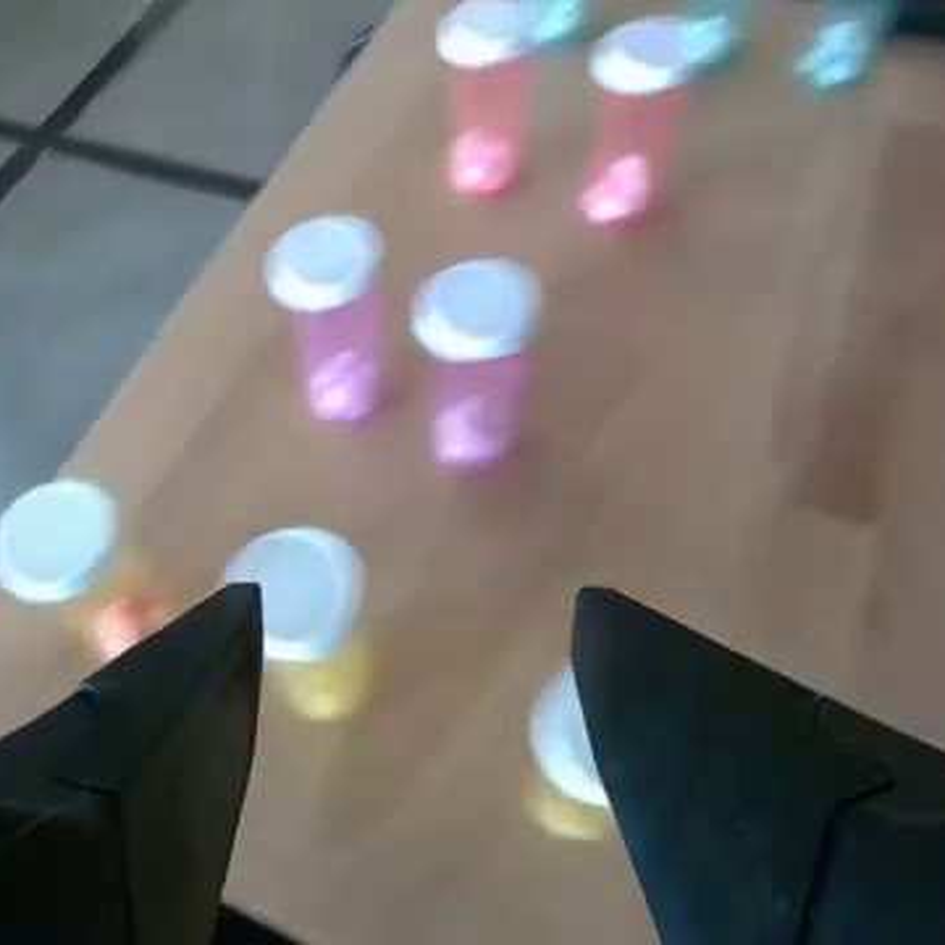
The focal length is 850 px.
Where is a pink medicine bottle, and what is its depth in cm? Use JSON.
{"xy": [484, 40], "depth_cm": 26.2}
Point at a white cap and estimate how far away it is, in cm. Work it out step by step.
Location: (476, 303)
Edge pixels: (413, 309), (539, 309)
Apparent size = 539 - 413 = 126 px
True size ~ 3.0 cm
Depth = focal length * true size / apparent size = 850 * 3.0 / 126 = 20.2 cm
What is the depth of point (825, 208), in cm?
28.7
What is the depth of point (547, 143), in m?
0.318
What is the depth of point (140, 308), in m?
1.627
